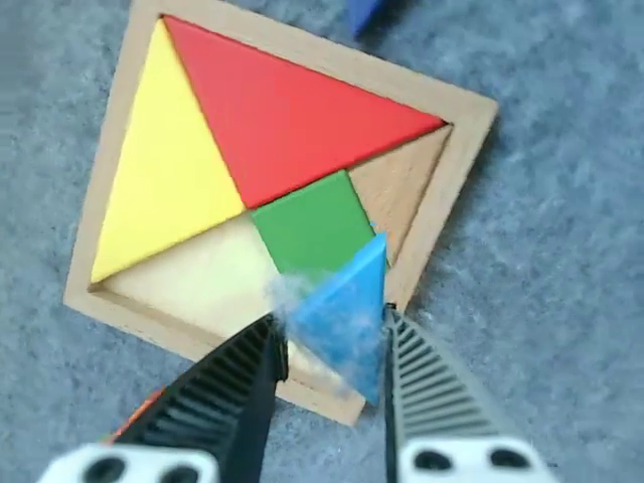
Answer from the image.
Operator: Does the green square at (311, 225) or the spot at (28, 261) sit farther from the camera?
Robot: The spot at (28, 261)
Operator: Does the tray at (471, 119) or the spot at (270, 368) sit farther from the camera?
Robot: The tray at (471, 119)
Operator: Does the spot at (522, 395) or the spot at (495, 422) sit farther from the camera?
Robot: The spot at (522, 395)
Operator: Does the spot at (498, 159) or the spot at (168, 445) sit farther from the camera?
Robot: The spot at (498, 159)
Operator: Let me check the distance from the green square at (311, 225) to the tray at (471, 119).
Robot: ~0.060 metres
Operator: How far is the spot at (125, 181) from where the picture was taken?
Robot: ~0.165 metres
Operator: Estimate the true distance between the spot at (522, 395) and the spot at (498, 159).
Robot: ~0.083 metres
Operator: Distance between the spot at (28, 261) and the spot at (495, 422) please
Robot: ~0.193 metres
